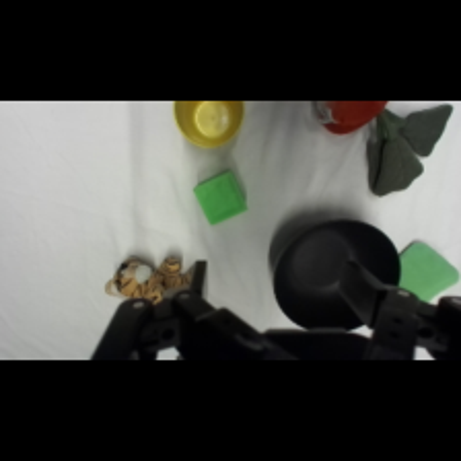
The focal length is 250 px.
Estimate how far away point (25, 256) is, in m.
0.412
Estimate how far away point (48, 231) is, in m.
0.399
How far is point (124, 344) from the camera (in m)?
0.082
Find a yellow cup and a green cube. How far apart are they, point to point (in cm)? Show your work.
Yellow cup: pixel (204, 124), depth ~ 34.9 cm
Green cube: pixel (219, 198), depth ~ 32.9 cm
Gap in the image plane ~ 10.9 cm
Depth gap = 34.9 - 32.9 = 2.0 cm
Straight-line distance = sqrt(gap in the image plane**2 + depth gap**2) = sqrt(10.9**2 + 2.0**2) = 11.1 cm
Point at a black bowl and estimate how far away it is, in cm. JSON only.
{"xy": [305, 272], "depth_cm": 40.5}
